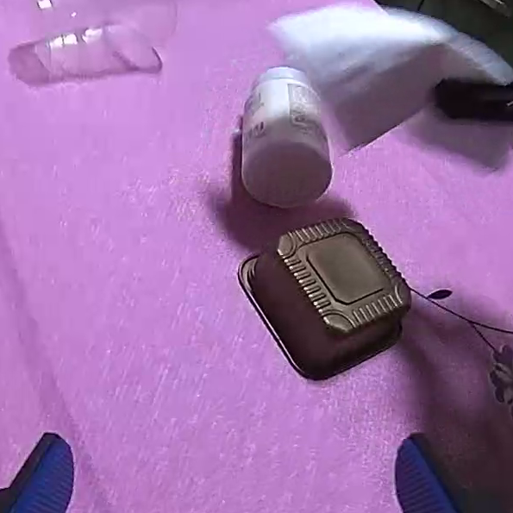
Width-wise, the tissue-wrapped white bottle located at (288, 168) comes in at 0.04 m.
